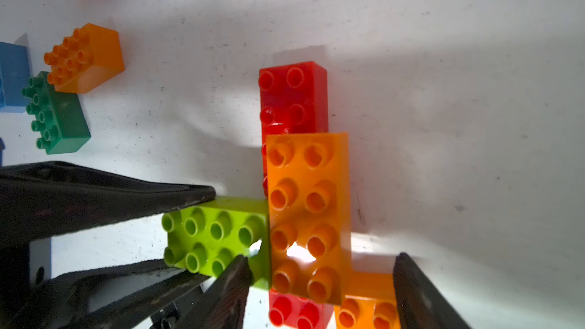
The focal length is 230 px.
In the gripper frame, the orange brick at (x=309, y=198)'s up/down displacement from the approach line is 28 millimeters up.
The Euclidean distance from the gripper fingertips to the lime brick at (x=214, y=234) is 52 millimeters.
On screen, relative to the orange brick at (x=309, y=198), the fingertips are lower.
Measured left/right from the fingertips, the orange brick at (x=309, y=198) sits 6 millimeters left.
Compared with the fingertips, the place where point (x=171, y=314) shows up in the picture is lower.
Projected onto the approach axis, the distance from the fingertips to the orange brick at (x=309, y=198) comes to 6 millimeters.
